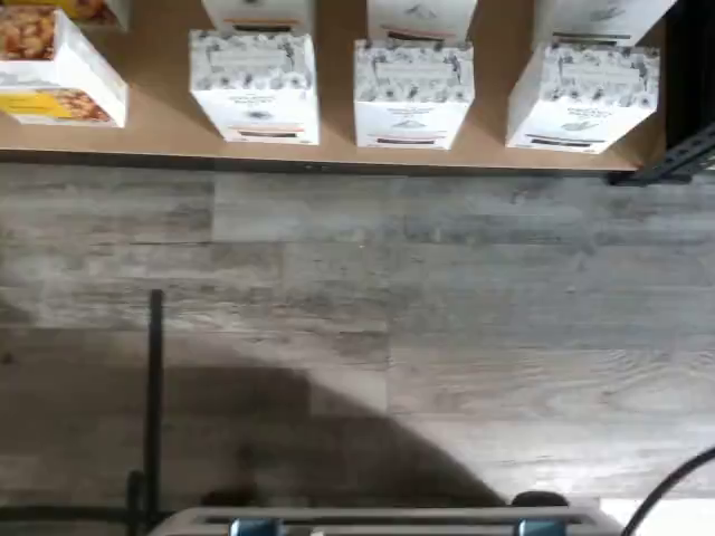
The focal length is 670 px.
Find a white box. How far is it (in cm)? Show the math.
Location: (413, 86)
Edges: (355, 93), (474, 96)
Size in the image = √((474 - 355)² + (96 - 93)²) = 119 px
True size ≈ 12.2 cm
Depth = focal length · true size / size in the image = 670 · 12.2 / 119 = 68.7 cm
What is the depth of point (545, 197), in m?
0.933
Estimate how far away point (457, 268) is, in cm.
92.3
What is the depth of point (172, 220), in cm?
93.0
